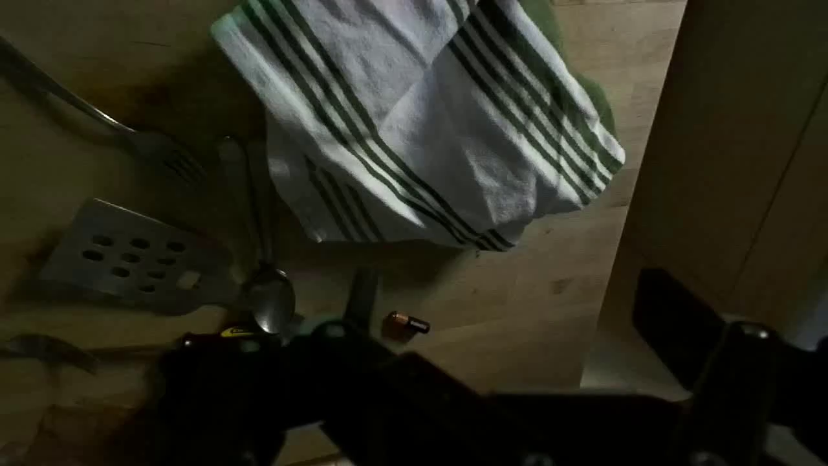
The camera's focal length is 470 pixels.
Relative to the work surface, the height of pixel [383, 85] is fifty-eight millimetres.
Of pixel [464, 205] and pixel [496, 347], pixel [496, 347] is lower.
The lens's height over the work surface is three hundred ninety millimetres.
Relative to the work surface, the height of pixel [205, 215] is zero millimetres.
